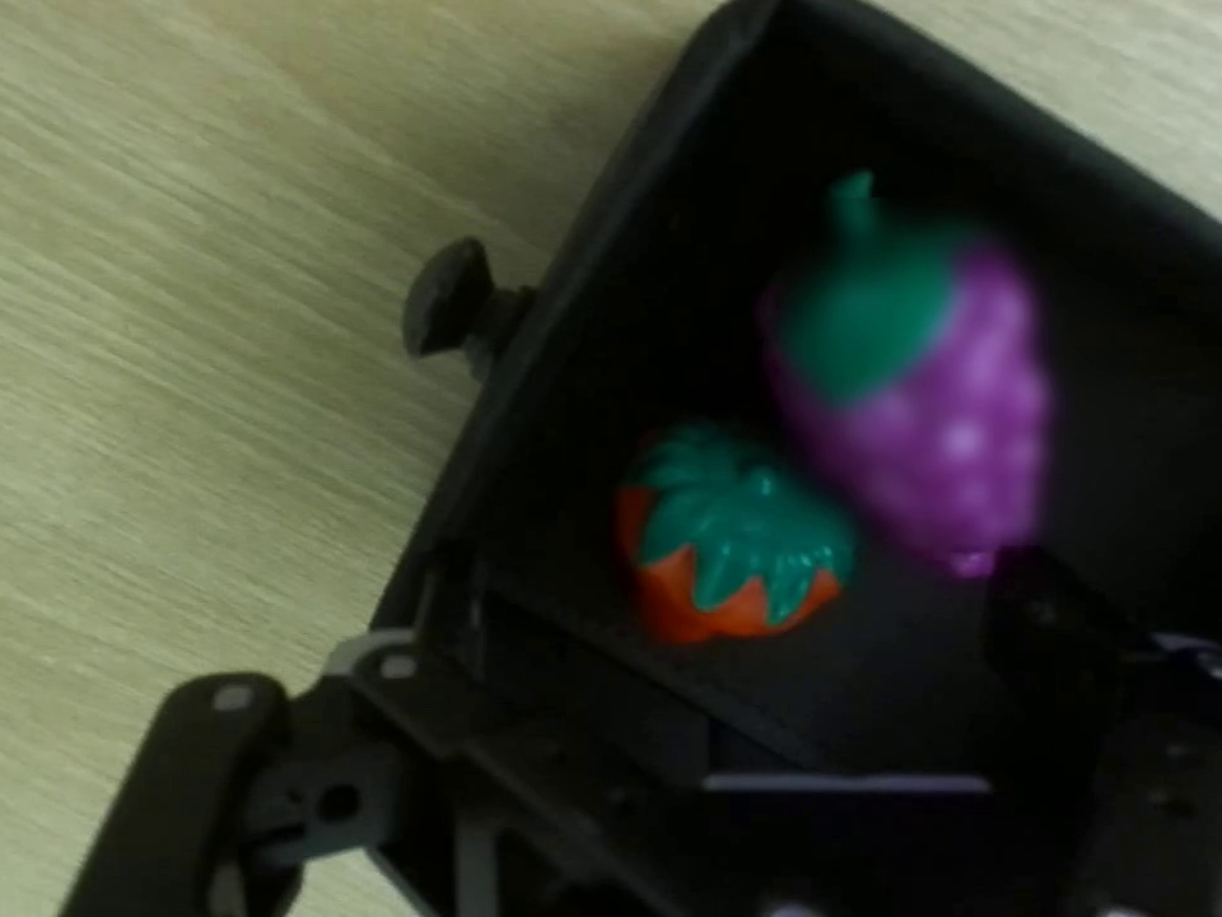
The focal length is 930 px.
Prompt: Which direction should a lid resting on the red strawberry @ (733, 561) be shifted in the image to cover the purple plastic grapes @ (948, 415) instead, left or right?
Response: Right.

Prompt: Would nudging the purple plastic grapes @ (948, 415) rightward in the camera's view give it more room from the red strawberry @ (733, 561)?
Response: Yes.

